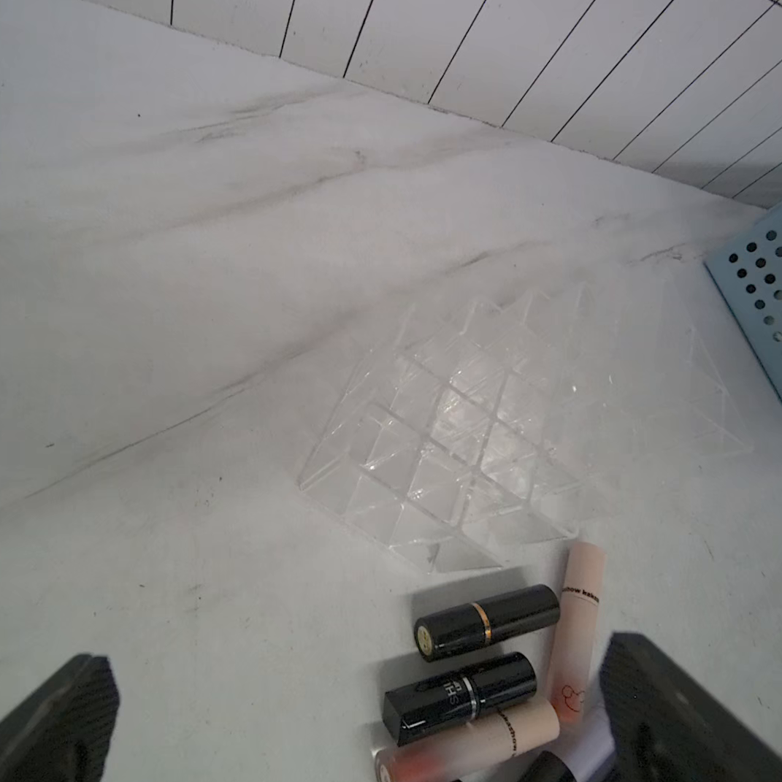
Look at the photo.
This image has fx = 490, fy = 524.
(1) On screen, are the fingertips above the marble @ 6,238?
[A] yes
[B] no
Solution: B
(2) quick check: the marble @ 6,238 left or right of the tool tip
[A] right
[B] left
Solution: B
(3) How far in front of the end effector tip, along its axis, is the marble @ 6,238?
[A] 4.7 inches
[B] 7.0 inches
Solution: B
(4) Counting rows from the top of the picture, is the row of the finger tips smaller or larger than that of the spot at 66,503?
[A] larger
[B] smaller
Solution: A
